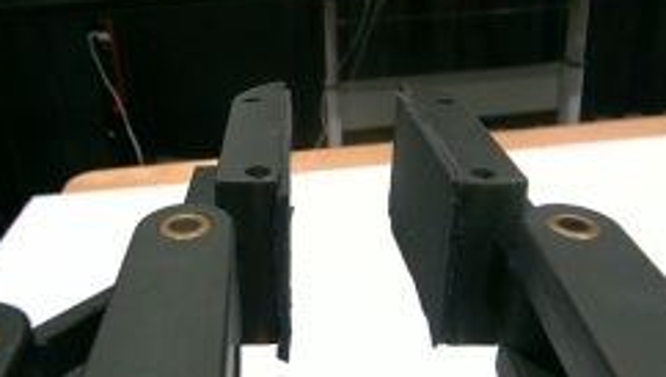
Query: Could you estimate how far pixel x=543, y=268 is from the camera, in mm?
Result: That's 72 mm.
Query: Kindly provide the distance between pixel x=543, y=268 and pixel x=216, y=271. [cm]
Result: ~3.8 cm
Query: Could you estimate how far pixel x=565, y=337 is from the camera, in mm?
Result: About 66 mm.
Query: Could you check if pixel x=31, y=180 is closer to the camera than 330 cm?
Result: Yes
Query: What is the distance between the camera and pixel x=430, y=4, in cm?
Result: Depth: 221.6 cm.
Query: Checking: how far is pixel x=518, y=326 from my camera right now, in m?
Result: Estimated at 0.082 m.
